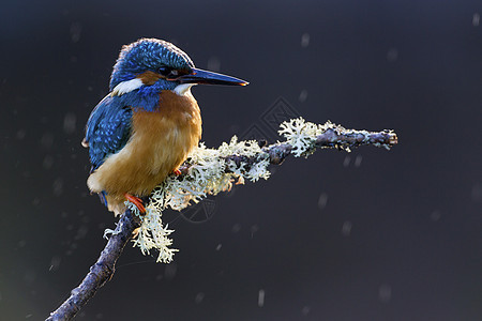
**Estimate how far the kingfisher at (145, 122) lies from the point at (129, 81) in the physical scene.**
About 2.8 cm apart.

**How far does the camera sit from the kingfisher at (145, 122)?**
45.5 cm from the camera.

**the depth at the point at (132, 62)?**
Looks like 45.9 cm.

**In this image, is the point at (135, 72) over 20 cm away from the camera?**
yes

